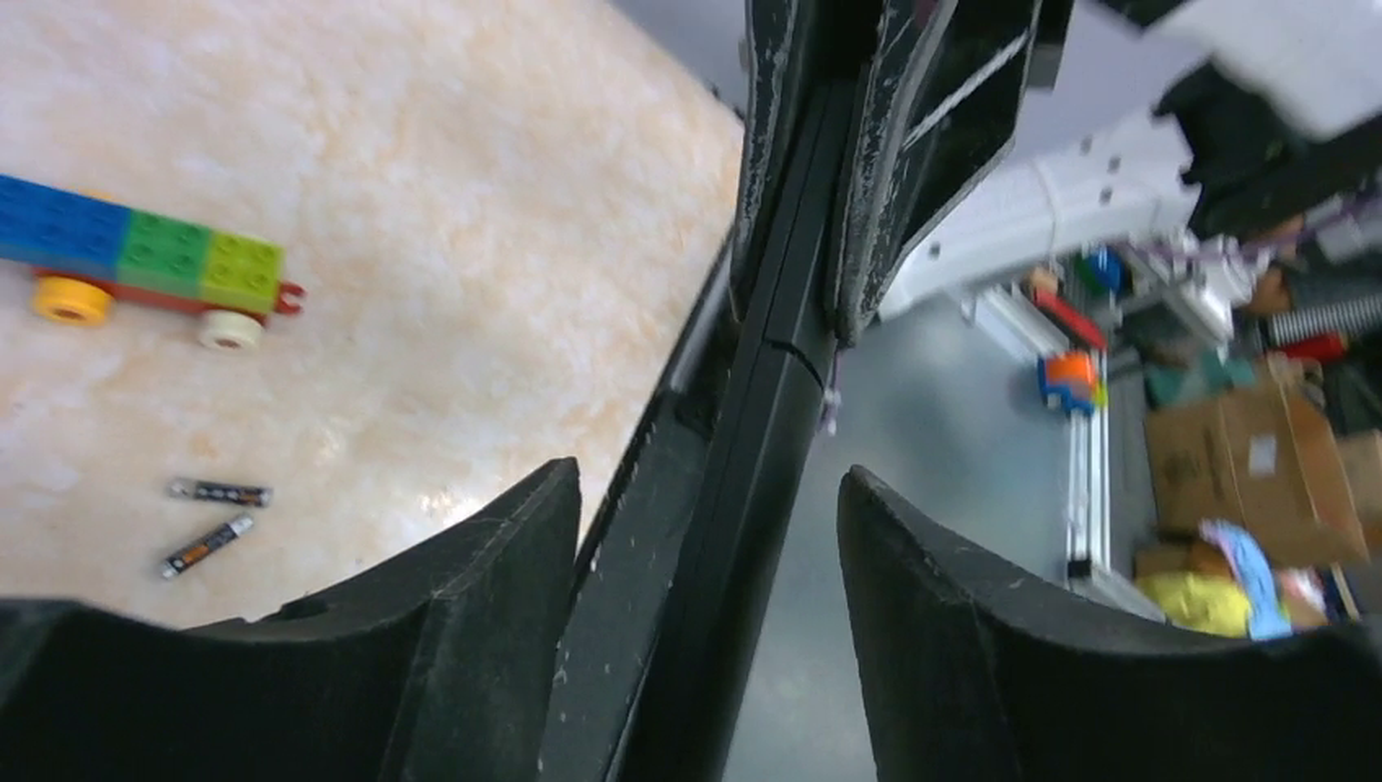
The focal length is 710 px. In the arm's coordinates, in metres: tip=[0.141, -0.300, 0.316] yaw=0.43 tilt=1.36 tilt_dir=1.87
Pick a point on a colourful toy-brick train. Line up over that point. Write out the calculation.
Colourful toy-brick train: pixel (108, 253)
Going straight down, the gripper lands at: (702, 482)
Offset right in the image: about -0.166 m
Offset up in the image: about 0.147 m
Image right, in the arm's axes = (cos(yaw), sin(yaw)) = (cos(0.43), sin(0.43)) = (0.909, 0.417)
Image up, in the arm's axes = (-sin(yaw), cos(yaw)) = (-0.417, 0.909)
Move = offset right * image right + offset up * image up = -0.166 * (0.909, 0.417) + 0.147 * (-0.417, 0.909) = (-0.212, 0.064) m
Target = tip + move = (0.141, -0.300) + (-0.212, 0.064) = (-0.071, -0.236) m
Distance to move = sqrt((-0.212)^2 + 0.064^2) = 0.221 m
Already lined up (within 0.02 m)? 0.221 >= 0.02, so no
